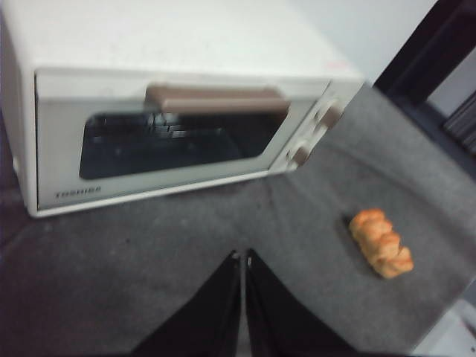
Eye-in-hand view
At full length, the bread at (375, 237) measures close to 101 millimetres.
In reality, the bread at (375, 237) is 55 millimetres wide.
Given the bread at (375, 237) and the handle, the farther one from the lens is the bread.
A string stretched from the handle at (174, 100) to the bread at (375, 237) would measure 366 millimetres.
